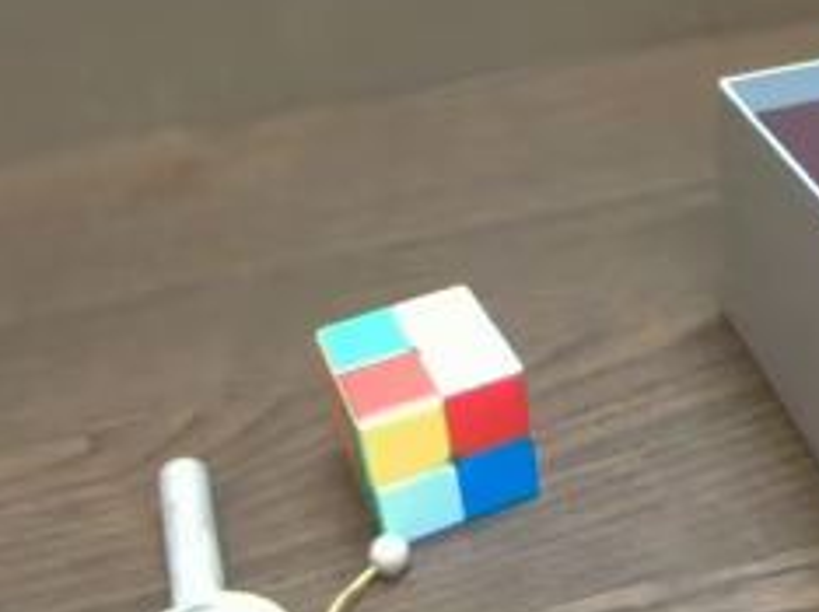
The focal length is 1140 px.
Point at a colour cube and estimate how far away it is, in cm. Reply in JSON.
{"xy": [425, 368], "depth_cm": 32.4}
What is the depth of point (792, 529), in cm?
32.7
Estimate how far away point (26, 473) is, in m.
0.379
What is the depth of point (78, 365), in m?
0.429
